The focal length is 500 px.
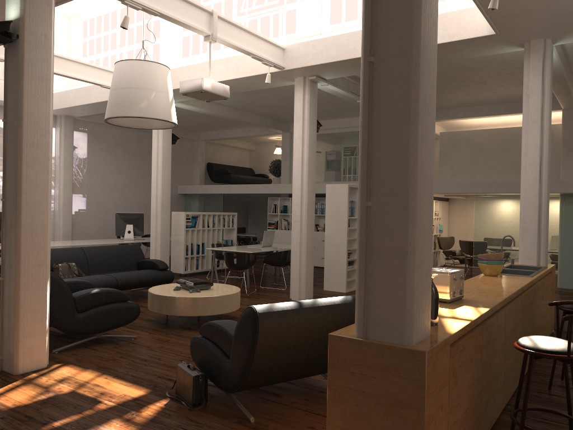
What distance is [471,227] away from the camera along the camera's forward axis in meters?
19.0

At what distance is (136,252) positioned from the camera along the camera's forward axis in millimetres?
11776

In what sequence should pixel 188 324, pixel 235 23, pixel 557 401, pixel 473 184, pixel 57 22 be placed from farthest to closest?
1. pixel 57 22
2. pixel 473 184
3. pixel 235 23
4. pixel 188 324
5. pixel 557 401

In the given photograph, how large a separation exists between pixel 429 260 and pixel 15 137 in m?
4.98

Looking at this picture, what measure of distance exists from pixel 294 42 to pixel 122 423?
942 centimetres

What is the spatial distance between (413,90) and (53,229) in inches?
630

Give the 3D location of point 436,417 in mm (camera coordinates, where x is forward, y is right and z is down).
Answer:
(3207, 967, 1307)

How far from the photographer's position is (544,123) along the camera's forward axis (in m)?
8.39

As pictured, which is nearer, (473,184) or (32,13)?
(32,13)

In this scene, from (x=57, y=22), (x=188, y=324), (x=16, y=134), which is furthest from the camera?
(x=57, y=22)

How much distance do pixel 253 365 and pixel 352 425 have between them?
4.76 ft

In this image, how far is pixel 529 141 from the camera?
27.7 ft

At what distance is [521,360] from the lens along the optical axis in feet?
19.5

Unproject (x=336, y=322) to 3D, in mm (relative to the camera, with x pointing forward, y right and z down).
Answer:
(4947, 499, 1068)

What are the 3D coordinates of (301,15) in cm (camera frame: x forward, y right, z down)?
(1156, 36, -465)

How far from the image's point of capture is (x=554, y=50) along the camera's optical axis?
8.96 m

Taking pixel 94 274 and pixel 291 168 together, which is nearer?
pixel 94 274

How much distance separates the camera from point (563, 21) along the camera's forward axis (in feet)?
25.0

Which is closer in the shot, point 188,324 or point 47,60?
point 47,60

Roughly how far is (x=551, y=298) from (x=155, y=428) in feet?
22.3

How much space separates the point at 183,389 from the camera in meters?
5.18

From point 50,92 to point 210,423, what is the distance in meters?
4.34

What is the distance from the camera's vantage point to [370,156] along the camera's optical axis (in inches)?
129
